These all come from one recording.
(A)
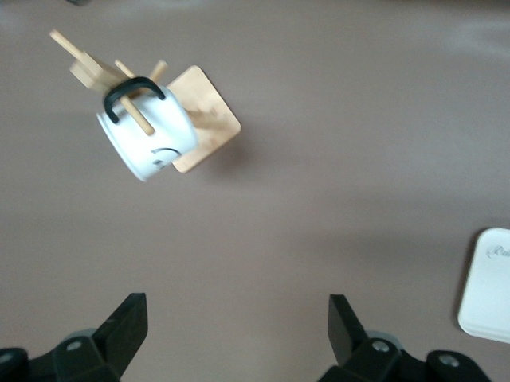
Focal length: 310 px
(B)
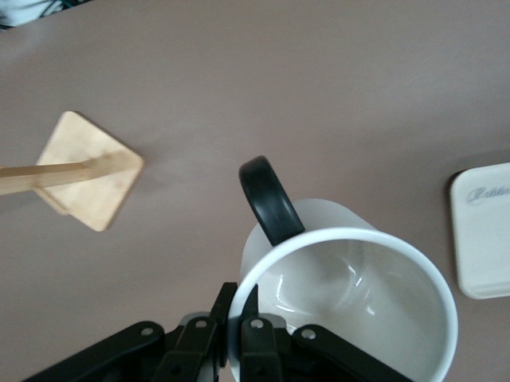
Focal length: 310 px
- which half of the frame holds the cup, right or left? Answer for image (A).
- left
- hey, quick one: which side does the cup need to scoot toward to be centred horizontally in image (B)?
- left
